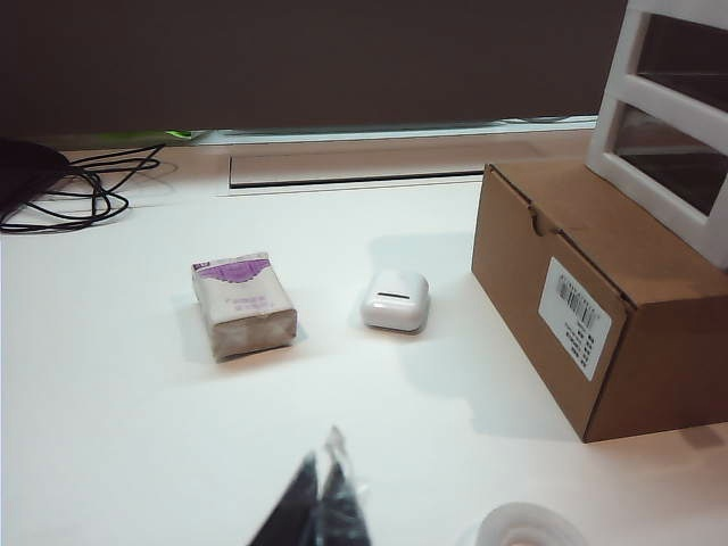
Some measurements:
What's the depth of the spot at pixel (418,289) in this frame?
Close to 35.2 cm.
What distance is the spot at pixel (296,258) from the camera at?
The depth is 42.0 cm.
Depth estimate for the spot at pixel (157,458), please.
About 26.0 cm.
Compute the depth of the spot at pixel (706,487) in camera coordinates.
About 25.5 cm.
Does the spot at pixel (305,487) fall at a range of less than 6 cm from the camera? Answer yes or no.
no
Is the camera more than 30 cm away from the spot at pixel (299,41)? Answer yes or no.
yes
